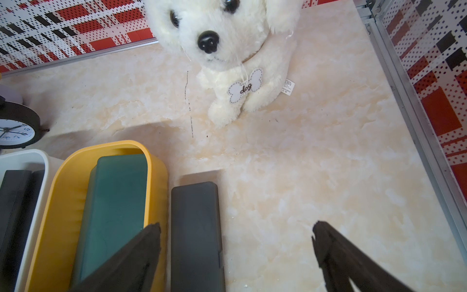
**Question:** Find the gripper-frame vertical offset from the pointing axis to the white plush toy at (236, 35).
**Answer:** Up: 4.0 inches.

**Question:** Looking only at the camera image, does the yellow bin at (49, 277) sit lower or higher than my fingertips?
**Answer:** Lower.

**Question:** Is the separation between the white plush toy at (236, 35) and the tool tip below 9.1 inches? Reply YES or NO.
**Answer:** YES.

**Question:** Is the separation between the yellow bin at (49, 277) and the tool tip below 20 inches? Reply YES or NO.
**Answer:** YES.

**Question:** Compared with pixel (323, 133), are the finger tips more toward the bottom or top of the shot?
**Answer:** Bottom.

